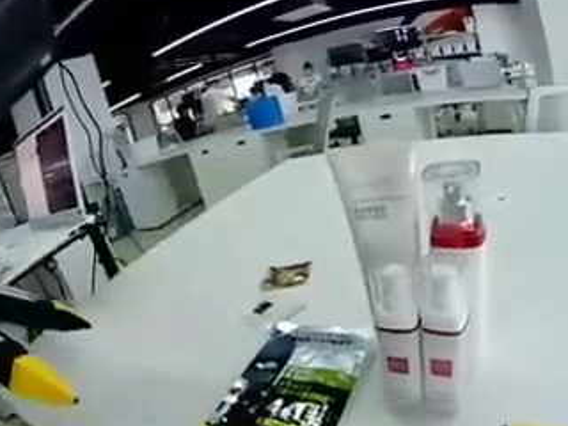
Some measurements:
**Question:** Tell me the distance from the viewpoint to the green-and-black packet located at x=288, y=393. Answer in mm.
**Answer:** about 294 millimetres

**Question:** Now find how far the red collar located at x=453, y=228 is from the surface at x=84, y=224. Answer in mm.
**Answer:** about 677 millimetres

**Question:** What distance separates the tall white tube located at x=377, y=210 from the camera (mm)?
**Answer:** about 254 millimetres

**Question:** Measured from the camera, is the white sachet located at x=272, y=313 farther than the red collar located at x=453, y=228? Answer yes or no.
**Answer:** yes

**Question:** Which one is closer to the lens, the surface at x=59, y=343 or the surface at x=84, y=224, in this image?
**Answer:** the surface at x=59, y=343

